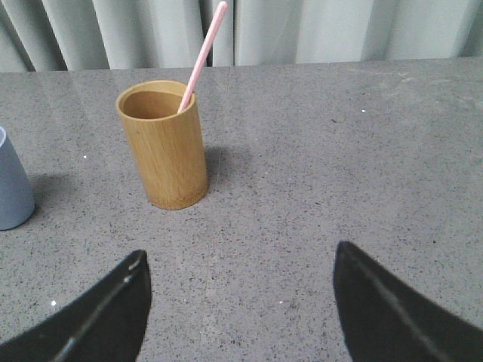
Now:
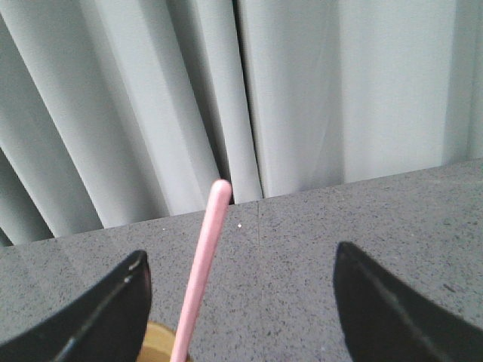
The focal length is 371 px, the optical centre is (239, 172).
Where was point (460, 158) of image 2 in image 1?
[375, 59]
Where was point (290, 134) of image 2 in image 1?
[261, 18]
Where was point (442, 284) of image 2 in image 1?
[331, 120]
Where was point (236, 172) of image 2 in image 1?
[217, 39]
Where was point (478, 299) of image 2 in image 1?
[347, 128]
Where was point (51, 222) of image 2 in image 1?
[69, 57]
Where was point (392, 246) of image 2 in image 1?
[310, 100]
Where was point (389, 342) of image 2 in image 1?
on the gripper
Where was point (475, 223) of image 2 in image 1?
[364, 94]
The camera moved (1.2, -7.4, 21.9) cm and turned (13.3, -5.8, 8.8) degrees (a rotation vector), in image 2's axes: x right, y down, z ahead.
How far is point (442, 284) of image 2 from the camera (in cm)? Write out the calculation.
In image 1: (331, 120)
Lens distortion: small
Corrected for the turn = (331, 120) rotated by (-13.3, 5.8, -8.8) degrees = (368, 189)
Shift in y = 189 - 284 = -95 px
Pixels from centre = 189 - 172 = 17 px
Depth = (focal length * move down - pixels from centre * move ahead) / shift = (371 * (-7.4) - 17 * 21.9) / (-95) = (-2745.4 - 372.3) / (-95) = -3117.7 / (-95) = 32.8 cm
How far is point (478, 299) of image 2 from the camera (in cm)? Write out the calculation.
In image 1: (347, 128)
Lens distortion: small
Corrected for the turn = (347, 128) rotated by (-13.3, 5.8, -8.8) degrees = (387, 195)
Shift in y = 195 - 299 = -104 px
Pixels from centre = 195 - 172 = 23 px
Depth = (focal length * move down - pixels from centre * move ahead) / shift = (371 * (-7.4) - 23 * 21.9) / (-104) = (-2745.4 - 503.7) / (-104) = -3249.1 / (-104) = 31.2 cm
